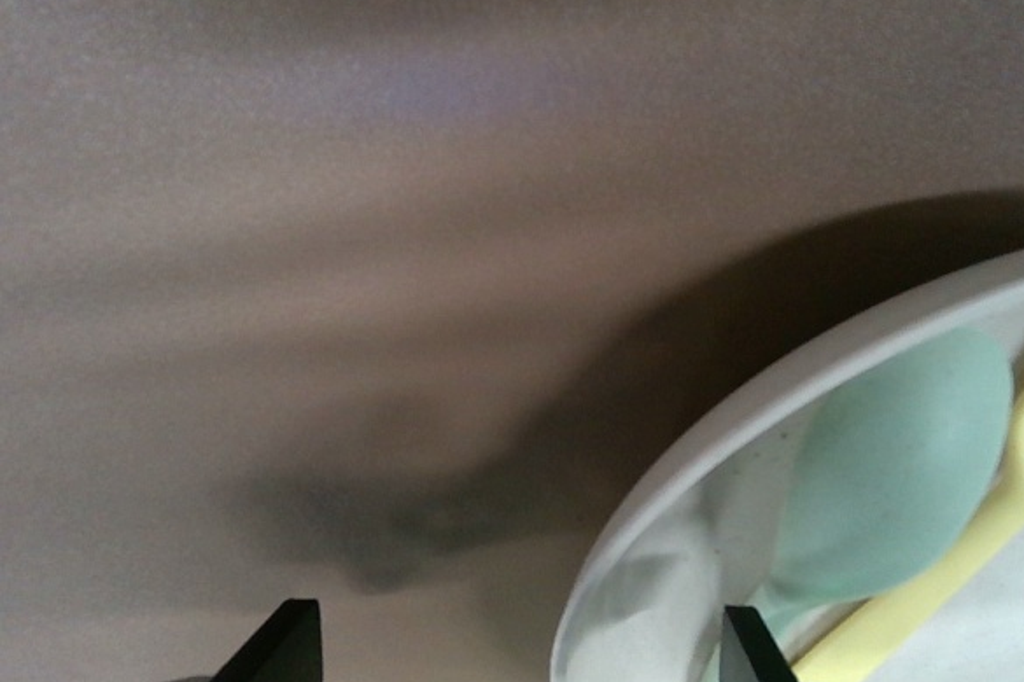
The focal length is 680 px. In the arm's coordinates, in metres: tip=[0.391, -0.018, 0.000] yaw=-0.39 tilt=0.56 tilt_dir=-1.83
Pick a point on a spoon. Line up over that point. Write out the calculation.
Spoon: pixel (893, 467)
Where the gripper would land: (521, 609)
Offset right in the image ~ 0.067 m
Offset up in the image ~ 0.065 m
Image right, in the arm's axes = (cos(yaw), sin(yaw)) = (cos(-0.39), sin(-0.39)) = (0.925, -0.380)
Image up, in the arm's axes = (-sin(yaw), cos(yaw)) = (0.380, 0.925)
Move = offset right * image right + offset up * image up = 0.067 * (0.925, -0.380) + 0.065 * (0.380, 0.925) = (0.087, 0.035) m
Target = tip + move = (0.391, -0.018) + (0.087, 0.035) = (0.478, 0.017) m
Distance to move = sqrt(0.087**2 + 0.035**2) = 0.094 m
Lined up already (within 0.02 m)? 0.094 >= 0.02, so no
